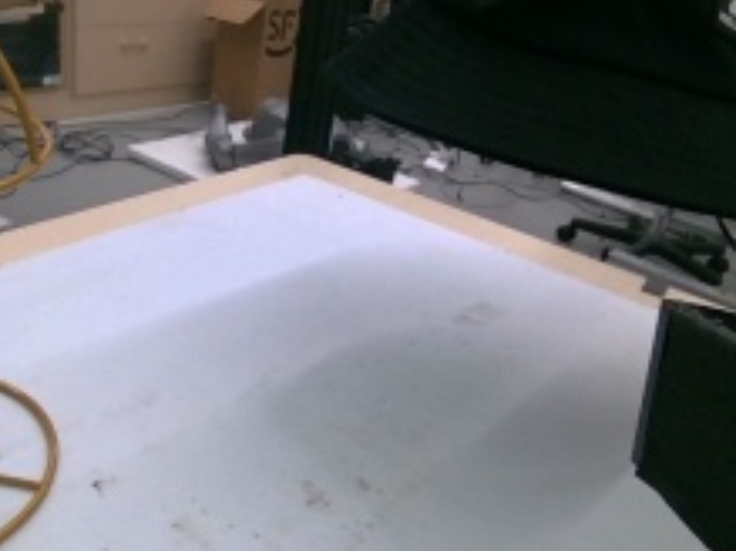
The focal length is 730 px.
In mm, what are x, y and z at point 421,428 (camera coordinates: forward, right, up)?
(470, 32, -96)

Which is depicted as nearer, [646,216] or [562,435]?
[562,435]

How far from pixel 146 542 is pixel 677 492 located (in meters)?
0.311

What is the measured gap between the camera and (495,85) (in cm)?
33.6

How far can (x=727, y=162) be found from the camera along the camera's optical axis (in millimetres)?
337

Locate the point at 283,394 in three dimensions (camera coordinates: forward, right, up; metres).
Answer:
(0.474, -0.056, -0.078)

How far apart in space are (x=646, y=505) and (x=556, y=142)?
242 mm

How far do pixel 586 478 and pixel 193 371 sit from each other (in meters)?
0.251

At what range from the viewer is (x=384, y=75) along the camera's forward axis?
0.351 metres

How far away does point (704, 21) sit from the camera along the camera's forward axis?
1.120ft

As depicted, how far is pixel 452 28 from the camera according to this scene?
353 mm

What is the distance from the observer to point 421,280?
2.179ft

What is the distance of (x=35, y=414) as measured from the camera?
0.401 m

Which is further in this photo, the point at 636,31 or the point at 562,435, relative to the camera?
the point at 562,435

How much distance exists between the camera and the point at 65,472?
0.369m

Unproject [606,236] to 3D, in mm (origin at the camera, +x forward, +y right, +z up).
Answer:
(2785, 827, 136)

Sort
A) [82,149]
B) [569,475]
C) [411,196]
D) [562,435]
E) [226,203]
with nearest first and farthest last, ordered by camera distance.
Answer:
[569,475] < [562,435] < [226,203] < [411,196] < [82,149]

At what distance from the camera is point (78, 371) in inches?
17.69

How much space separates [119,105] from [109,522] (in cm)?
302.0

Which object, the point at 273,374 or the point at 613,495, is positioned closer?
the point at 613,495

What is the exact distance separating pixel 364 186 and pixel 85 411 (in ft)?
1.715

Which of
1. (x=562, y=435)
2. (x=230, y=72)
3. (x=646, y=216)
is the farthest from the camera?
(x=230, y=72)

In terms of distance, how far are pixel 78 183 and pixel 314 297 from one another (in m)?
2.045
